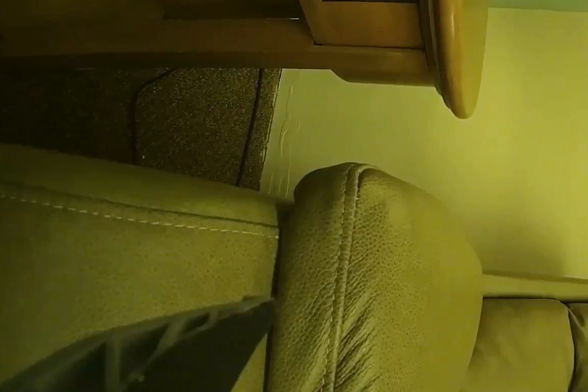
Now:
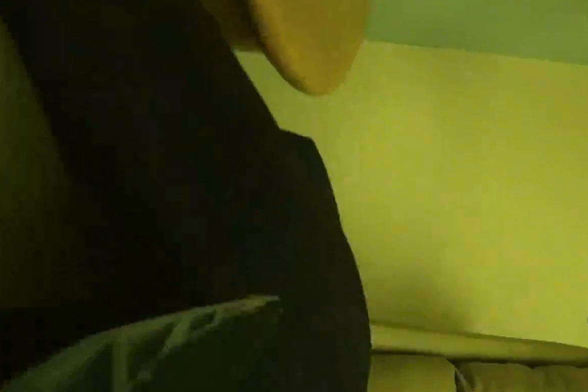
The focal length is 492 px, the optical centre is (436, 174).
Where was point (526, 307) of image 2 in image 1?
out of view
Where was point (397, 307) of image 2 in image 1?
[499, 250]
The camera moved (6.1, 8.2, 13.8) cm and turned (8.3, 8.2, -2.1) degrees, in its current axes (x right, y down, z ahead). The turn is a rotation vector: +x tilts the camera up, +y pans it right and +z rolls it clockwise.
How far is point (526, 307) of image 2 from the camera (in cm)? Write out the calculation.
Match in image 1: out of view, so can't triangulate
Estimated depth ≈ 110.6 cm
